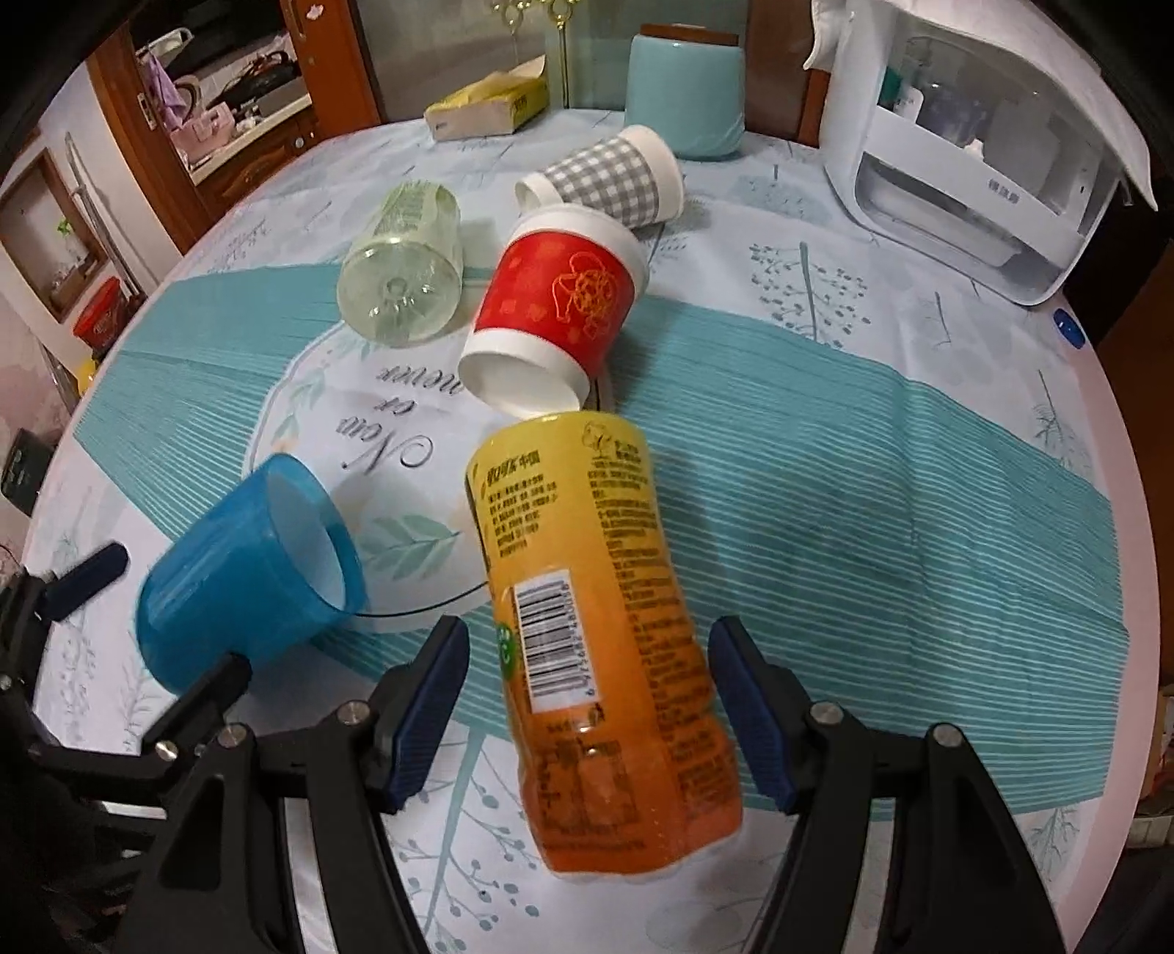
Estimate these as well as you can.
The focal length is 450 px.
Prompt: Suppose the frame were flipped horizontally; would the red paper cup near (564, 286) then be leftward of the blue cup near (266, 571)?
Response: Yes

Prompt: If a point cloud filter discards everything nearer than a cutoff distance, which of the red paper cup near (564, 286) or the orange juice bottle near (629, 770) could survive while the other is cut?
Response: The red paper cup

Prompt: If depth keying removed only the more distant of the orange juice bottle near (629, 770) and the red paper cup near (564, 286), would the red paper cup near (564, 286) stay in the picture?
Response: No

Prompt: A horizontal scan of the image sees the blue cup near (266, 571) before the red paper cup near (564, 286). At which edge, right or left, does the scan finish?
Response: Right

